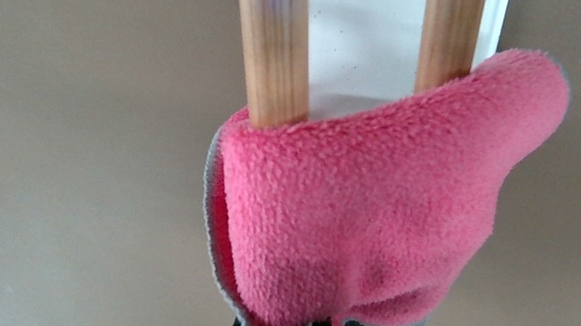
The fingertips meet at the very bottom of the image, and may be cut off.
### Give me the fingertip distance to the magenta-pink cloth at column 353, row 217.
Right now, the magenta-pink cloth is 80 mm from the gripper tips.

